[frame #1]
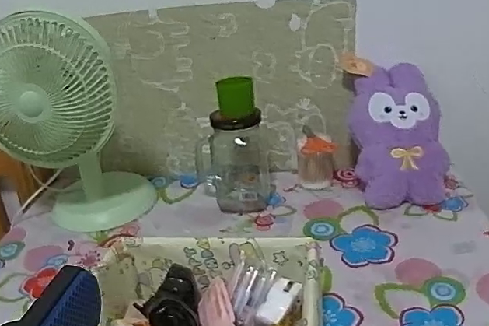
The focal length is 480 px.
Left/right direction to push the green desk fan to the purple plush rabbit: right.
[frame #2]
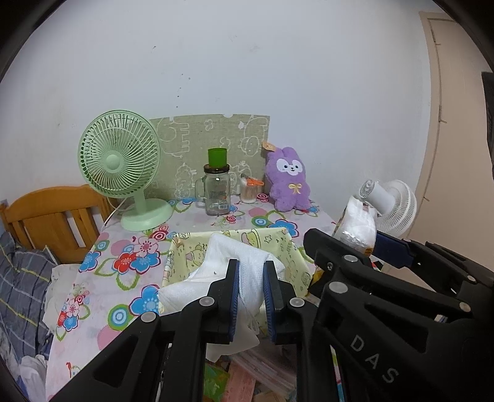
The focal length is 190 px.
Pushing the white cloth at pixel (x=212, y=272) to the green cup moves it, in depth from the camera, farther
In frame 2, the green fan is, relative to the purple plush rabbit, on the left.
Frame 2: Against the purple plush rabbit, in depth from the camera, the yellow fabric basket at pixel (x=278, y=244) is closer.
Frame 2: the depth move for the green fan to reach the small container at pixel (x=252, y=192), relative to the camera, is farther
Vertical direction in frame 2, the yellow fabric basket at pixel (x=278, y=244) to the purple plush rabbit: up.
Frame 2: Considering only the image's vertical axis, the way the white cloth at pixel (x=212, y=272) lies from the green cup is down.
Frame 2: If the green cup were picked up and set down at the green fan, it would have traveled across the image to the left.
